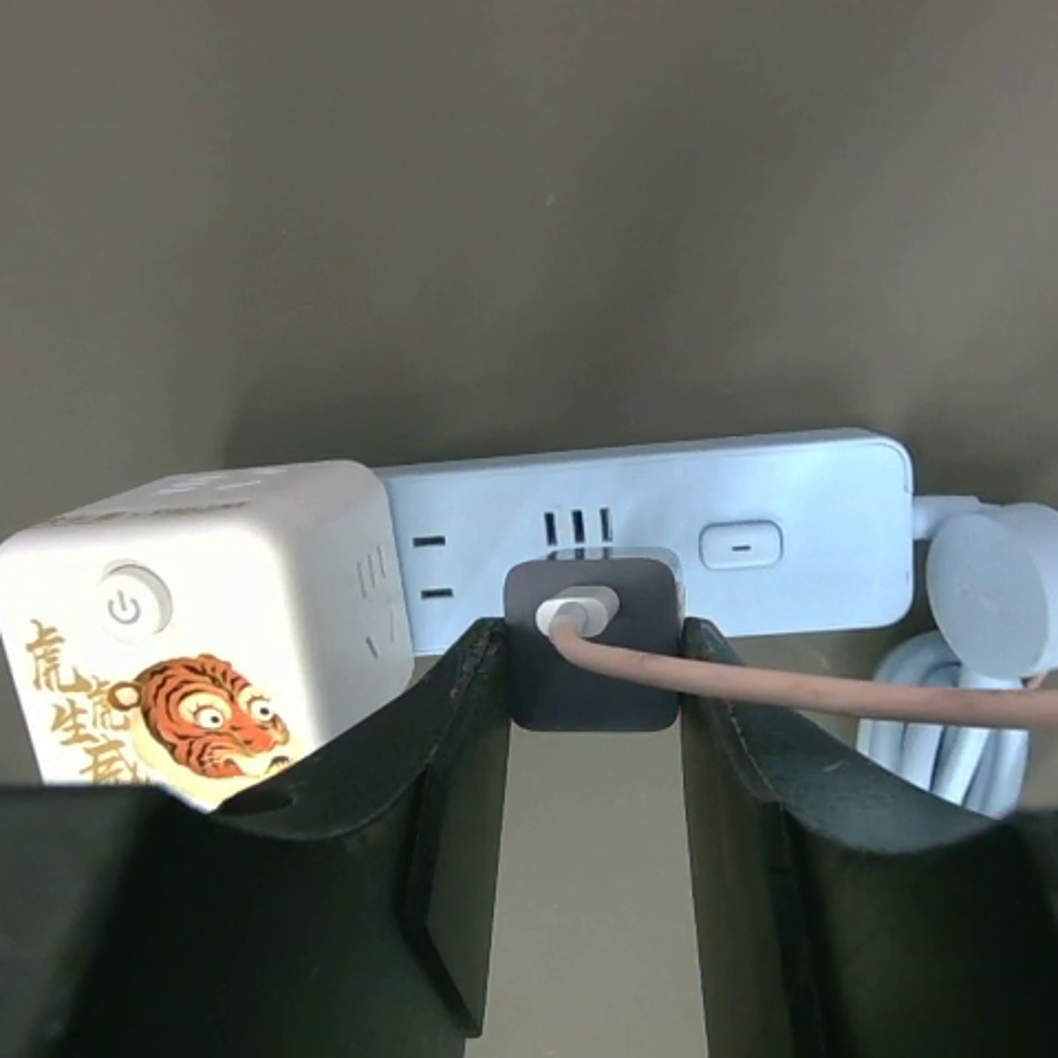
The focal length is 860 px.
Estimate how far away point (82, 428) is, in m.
0.227
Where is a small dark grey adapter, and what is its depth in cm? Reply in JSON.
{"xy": [556, 695], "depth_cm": 14.6}
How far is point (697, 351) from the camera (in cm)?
20.9
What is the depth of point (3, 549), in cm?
14.3
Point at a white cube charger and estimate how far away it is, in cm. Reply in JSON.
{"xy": [203, 627], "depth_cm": 14.3}
